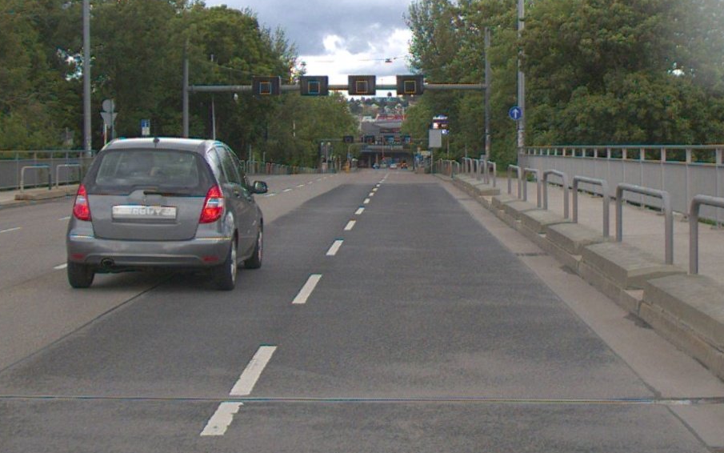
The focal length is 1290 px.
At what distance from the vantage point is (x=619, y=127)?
4923cm

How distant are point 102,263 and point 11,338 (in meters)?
2.40

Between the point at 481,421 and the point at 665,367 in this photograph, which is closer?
the point at 481,421

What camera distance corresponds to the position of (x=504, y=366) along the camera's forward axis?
9148mm

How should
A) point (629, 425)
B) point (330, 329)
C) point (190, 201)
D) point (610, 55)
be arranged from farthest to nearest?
point (610, 55) > point (190, 201) > point (330, 329) > point (629, 425)

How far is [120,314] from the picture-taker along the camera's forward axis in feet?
39.2

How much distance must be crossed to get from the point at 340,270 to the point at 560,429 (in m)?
9.45

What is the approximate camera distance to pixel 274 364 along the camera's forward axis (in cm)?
923

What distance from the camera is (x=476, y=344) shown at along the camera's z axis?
10.3m

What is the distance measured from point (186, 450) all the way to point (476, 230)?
61.4 ft

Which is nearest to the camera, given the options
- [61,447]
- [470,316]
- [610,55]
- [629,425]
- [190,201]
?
[61,447]

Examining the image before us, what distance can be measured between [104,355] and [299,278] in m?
5.92

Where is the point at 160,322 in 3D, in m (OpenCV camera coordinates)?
(-1.72, 0.78, 11.27)

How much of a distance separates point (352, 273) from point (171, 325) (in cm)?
492

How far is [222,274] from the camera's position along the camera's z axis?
43.0 feet

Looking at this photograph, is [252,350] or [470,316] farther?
[470,316]

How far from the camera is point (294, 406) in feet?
25.6

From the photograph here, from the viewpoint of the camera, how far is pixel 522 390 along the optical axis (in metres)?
8.22

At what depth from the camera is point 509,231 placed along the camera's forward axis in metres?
24.2

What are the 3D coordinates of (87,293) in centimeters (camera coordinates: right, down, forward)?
(-284, 65, 1367)

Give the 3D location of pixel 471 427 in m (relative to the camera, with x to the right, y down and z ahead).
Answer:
(0.61, 1.05, 7.18)

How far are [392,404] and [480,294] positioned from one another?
5941 mm

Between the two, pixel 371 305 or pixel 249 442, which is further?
pixel 371 305
